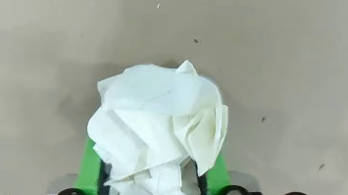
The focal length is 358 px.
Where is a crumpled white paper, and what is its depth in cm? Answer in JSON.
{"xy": [159, 120], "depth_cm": 12.0}
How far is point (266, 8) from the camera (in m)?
0.12
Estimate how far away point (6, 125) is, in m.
0.15
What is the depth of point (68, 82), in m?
0.14
